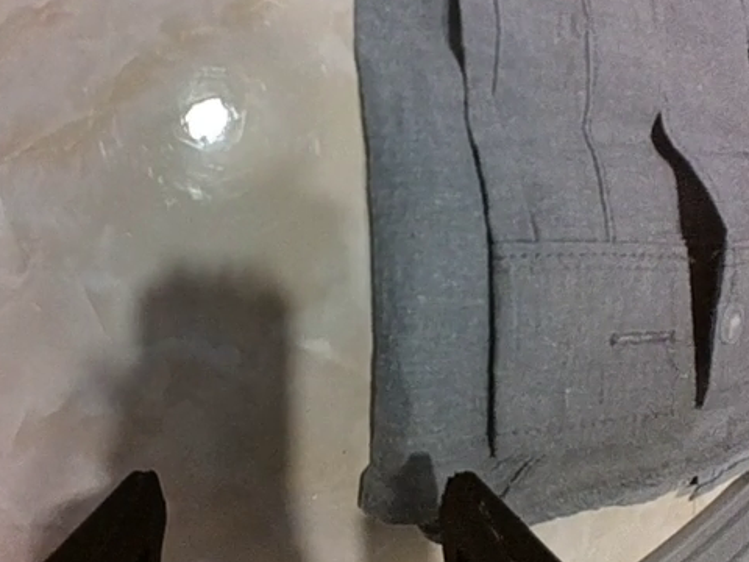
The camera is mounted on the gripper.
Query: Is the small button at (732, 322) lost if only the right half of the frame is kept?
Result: no
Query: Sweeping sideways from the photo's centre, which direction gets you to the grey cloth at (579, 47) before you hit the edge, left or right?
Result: right
